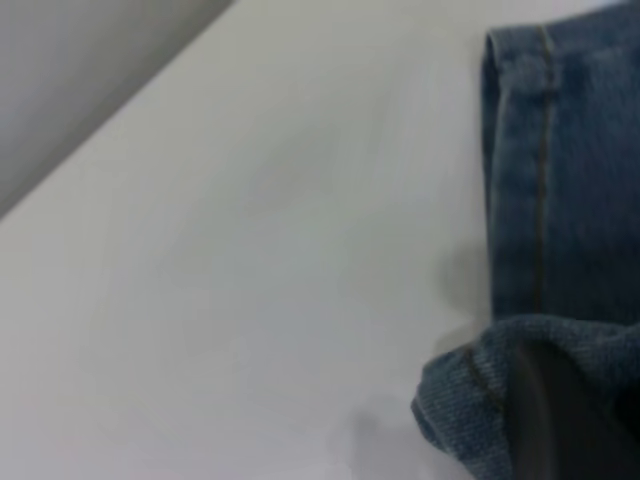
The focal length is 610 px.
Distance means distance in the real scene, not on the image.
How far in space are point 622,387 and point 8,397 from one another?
0.233 metres

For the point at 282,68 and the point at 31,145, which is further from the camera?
the point at 31,145

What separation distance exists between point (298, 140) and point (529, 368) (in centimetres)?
13.6

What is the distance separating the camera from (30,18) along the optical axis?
304mm

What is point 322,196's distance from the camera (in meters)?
0.215

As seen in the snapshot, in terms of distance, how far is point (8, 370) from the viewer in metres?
0.253

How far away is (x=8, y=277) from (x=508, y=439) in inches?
9.07

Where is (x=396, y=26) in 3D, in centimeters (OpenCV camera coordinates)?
(2.5, -7.8, 21.9)

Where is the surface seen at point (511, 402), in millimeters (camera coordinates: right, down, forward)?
(35, 29, 116)

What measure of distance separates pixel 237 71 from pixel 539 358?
0.176 metres

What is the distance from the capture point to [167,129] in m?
0.254

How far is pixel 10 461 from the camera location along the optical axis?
0.241 meters

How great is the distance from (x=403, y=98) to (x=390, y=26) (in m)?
0.030

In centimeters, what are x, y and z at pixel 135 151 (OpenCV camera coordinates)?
(-8.1, -4.0, 25.9)

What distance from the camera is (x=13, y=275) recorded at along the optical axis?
26.8cm

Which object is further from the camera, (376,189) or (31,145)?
(31,145)

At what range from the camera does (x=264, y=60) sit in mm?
241

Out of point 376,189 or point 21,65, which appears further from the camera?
point 21,65

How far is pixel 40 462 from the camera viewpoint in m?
0.235

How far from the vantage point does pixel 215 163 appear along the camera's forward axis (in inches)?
9.38

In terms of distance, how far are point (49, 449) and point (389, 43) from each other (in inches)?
7.77
